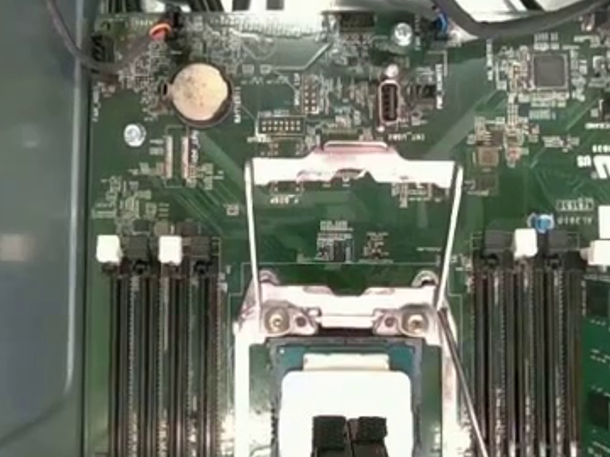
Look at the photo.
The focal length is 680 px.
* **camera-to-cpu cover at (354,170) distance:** 23.0 centimetres
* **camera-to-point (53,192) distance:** 21.5 centimetres
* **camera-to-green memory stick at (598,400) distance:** 21.3 centimetres
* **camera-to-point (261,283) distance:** 23.2 centimetres
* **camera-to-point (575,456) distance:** 22.6 centimetres
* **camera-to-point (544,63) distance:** 23.2 centimetres
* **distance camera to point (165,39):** 23.6 centimetres
